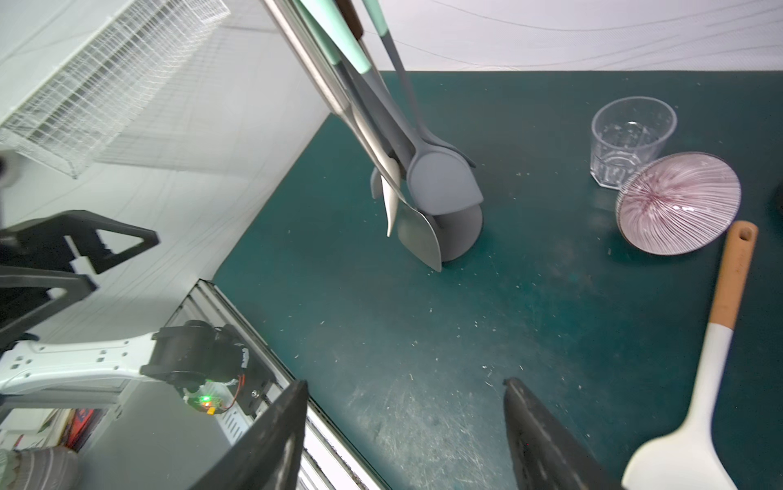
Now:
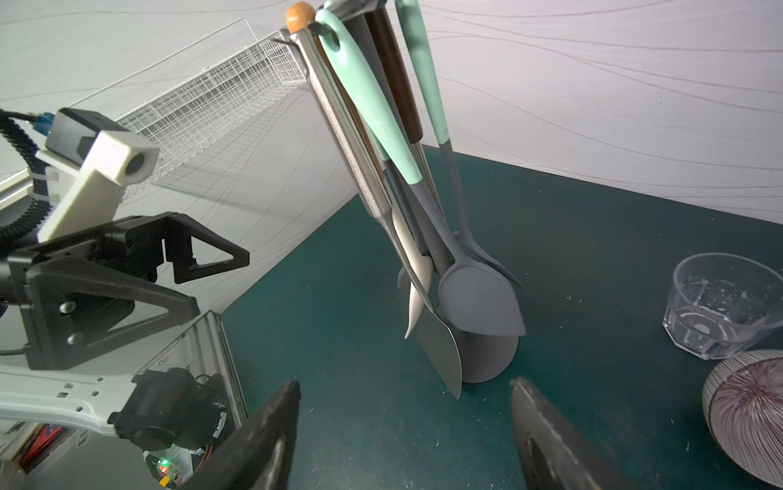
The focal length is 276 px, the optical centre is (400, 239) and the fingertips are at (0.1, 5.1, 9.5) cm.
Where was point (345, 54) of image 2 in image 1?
out of view
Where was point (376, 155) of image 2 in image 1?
[325, 54]
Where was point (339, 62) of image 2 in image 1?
out of view
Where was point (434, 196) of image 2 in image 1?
[385, 89]
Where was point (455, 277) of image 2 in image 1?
[419, 166]
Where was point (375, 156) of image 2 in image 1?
[324, 53]
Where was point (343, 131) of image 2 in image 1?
[292, 30]
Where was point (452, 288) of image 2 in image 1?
[418, 177]
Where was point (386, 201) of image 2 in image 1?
[344, 96]
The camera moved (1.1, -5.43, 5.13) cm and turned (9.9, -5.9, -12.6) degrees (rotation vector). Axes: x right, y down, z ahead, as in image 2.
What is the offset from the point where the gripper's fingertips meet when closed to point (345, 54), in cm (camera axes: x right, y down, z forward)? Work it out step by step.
In image 1: out of view, so can't triangulate
Depth ≈ 15.1 cm
Right of the camera ≈ -3.1 cm
Down from the camera ≈ -9.5 cm
From the fingertips = (right, down, depth) − fingertips = (-3.1, -9.5, 15.1) − (0.1, 5.1, 9.5) = (-3.2, -14.6, 5.6) cm
Is that point where the fingertips would close? no
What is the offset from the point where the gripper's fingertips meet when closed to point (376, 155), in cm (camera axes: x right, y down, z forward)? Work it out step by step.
In image 1: (325, 54)
Lens distortion: small, but non-square pixels can throw off triangulation
Depth ≈ 21.4 cm
Right of the camera ≈ -1.9 cm
Down from the camera ≈ -6.0 cm
From the fingertips = (right, down, depth) − fingertips = (-1.9, -6.0, 21.4) − (0.1, 5.1, 9.5) = (-2.0, -11.1, 11.9) cm
Is that point where the fingertips would close? no
